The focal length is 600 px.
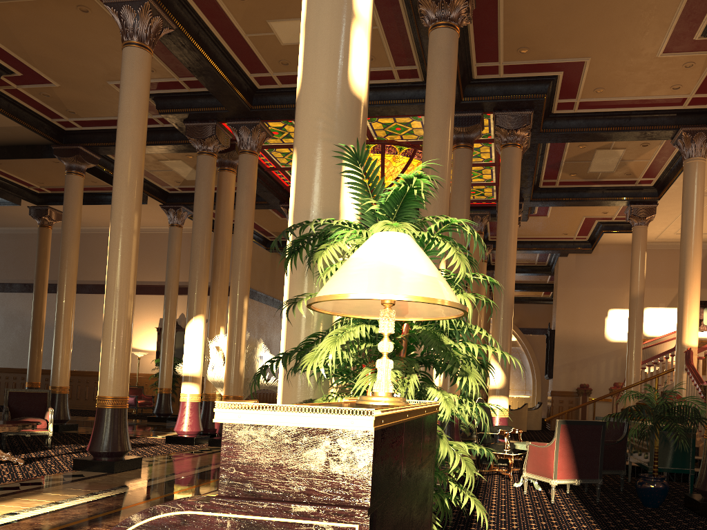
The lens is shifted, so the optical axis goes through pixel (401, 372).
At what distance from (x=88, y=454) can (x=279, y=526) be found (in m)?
9.25

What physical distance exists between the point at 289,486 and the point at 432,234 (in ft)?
5.00

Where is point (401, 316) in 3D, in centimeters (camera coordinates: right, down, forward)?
(0, -16, 176)

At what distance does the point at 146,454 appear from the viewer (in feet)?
30.3

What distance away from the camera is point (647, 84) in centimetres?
960

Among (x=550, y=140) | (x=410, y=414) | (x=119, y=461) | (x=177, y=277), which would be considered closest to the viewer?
(x=410, y=414)

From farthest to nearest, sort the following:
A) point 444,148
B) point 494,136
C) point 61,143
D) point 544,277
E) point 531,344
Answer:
point 531,344
point 544,277
point 61,143
point 494,136
point 444,148

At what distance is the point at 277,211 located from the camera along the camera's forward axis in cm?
1755

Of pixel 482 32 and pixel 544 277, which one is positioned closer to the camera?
pixel 482 32

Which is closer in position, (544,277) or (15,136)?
(15,136)

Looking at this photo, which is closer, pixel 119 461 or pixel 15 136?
pixel 119 461

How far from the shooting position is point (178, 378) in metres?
20.0

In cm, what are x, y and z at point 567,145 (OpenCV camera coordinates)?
(327, -452, 1201)

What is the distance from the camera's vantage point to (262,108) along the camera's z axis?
1042 cm

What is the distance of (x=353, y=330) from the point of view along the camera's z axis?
2.08 m

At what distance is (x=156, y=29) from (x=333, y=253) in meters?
7.41

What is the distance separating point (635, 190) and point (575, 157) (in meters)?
2.48

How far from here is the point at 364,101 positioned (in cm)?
289

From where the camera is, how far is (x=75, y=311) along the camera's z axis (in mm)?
20816

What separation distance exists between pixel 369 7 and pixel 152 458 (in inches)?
292

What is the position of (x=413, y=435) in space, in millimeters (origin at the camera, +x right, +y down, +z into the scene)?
(30, 136, 1277)

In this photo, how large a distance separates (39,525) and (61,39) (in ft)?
26.2

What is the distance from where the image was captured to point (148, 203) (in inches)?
696
